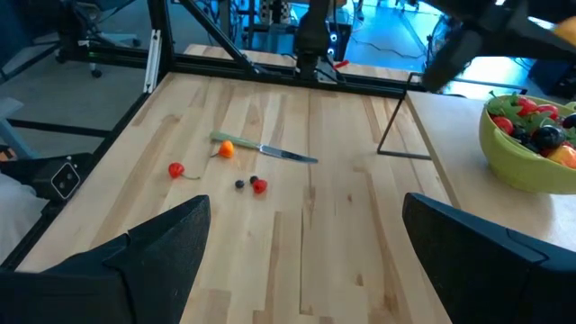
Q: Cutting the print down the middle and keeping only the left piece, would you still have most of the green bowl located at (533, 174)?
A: no
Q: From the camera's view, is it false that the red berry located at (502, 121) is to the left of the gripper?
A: yes
